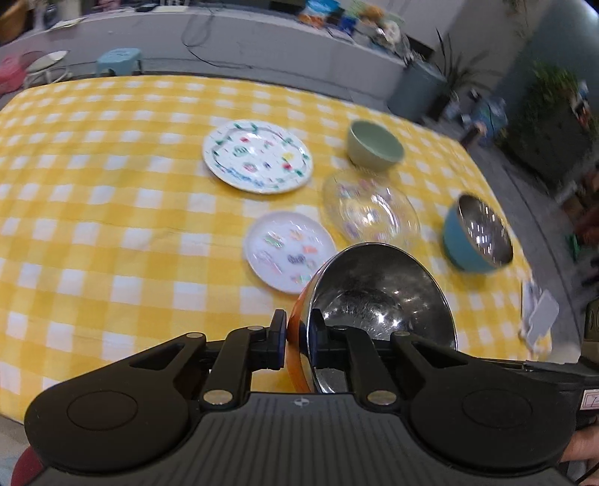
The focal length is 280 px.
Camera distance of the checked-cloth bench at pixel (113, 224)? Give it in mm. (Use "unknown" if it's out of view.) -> 247 millimeters.
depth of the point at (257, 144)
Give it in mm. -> 367 millimeters.
